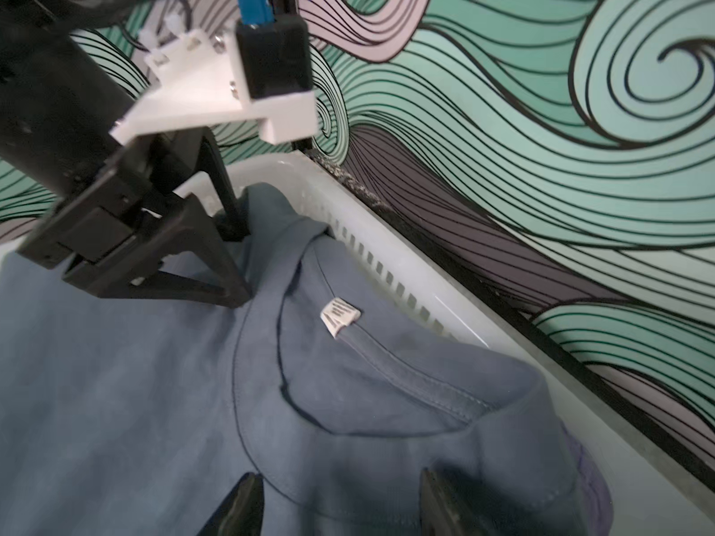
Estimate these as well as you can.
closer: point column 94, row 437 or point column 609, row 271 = point column 94, row 437
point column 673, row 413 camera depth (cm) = 24.9
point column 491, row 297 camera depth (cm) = 33.1
